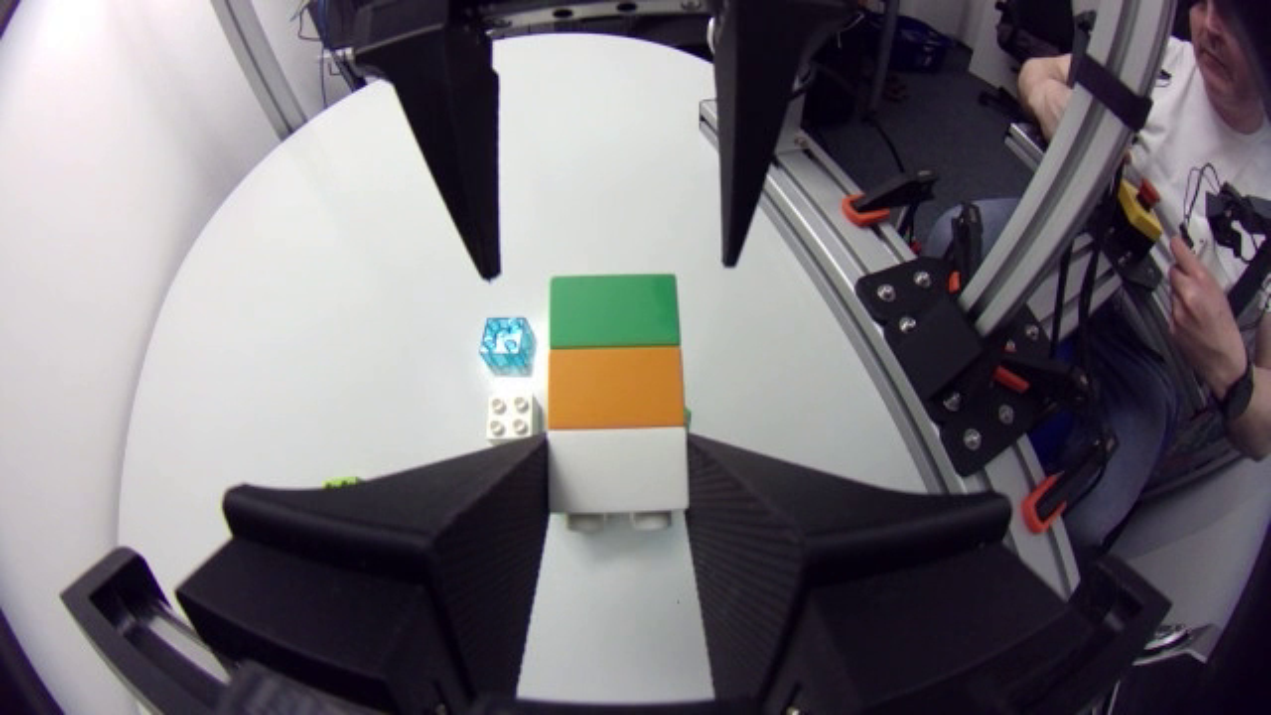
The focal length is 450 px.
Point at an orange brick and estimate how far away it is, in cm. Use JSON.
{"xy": [616, 386], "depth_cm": 10.2}
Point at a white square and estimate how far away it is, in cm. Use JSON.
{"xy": [616, 467], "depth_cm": 9.6}
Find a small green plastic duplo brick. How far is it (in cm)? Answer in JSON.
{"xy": [616, 310], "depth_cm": 10.8}
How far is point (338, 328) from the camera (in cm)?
37.2
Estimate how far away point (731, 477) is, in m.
0.066
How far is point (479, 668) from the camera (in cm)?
4.6
